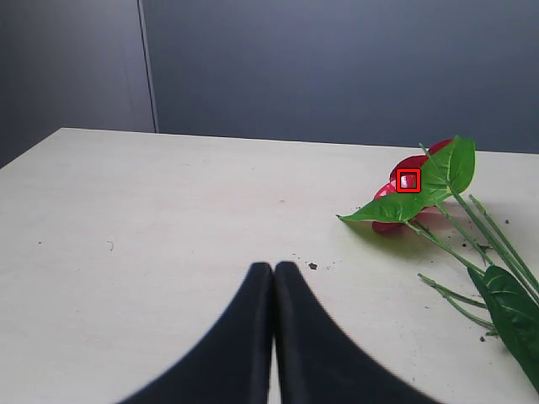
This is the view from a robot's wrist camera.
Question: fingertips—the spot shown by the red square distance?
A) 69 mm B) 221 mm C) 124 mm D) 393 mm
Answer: D)

